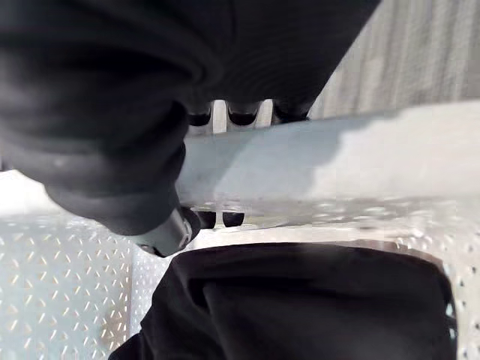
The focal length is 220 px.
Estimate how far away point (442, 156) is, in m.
0.073
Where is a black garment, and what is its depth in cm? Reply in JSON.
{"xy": [300, 308], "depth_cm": 12.4}
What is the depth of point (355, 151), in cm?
7.5
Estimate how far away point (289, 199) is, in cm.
8.8
